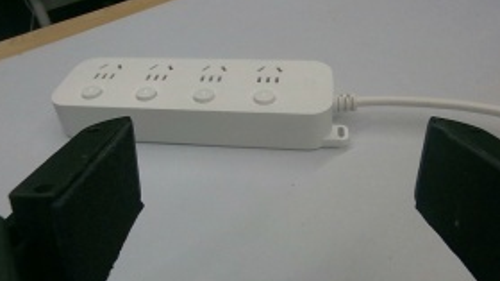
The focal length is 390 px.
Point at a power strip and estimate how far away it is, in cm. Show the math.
Pixel: (240, 102)
Edges: (52, 98), (331, 105)
Span in pixels = √((331 − 52)² + (105 − 98)²) = 279 px
Real span ≈ 19.6 cm
Depth = focal length × real span / span in pixels = 390 × 19.6 / 279 = 27.4 cm
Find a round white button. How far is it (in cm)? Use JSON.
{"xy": [202, 95], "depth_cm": 26.6}
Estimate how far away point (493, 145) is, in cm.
8.9
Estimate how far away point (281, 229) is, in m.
0.217
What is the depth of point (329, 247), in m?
0.206
